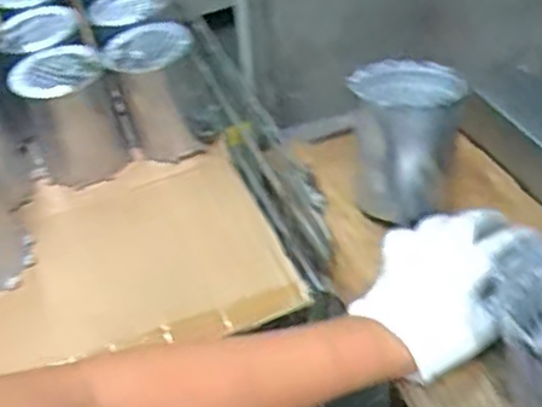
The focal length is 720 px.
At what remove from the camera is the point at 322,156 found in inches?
29.81

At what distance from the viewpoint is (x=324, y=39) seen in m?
0.714

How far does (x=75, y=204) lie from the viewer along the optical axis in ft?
2.375

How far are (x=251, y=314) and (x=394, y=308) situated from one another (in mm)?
127

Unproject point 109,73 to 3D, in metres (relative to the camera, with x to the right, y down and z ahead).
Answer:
(-0.157, -0.127, 0.702)

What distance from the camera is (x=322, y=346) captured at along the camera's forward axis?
1.508 ft

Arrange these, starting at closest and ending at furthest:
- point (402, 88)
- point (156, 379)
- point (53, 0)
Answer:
point (156, 379)
point (402, 88)
point (53, 0)

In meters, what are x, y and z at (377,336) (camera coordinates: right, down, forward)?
(0.072, 0.089, 0.483)

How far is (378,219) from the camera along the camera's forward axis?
626mm

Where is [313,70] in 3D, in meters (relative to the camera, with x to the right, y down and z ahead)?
(0.044, -0.139, 0.746)

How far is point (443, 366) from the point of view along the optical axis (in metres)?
0.507

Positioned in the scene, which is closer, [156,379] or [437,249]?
[156,379]

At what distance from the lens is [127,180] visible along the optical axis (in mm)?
745

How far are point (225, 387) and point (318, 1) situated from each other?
1.284ft

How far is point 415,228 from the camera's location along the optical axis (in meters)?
0.566

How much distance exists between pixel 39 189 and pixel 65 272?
11.0 cm

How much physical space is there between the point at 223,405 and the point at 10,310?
1.007ft

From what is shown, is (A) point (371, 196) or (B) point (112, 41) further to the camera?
(B) point (112, 41)

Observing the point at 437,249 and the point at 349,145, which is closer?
the point at 437,249

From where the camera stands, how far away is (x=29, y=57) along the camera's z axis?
28.48 inches

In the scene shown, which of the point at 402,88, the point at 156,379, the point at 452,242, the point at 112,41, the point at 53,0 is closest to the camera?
the point at 156,379

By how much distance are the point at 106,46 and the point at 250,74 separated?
145 mm

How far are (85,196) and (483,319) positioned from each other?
0.415m
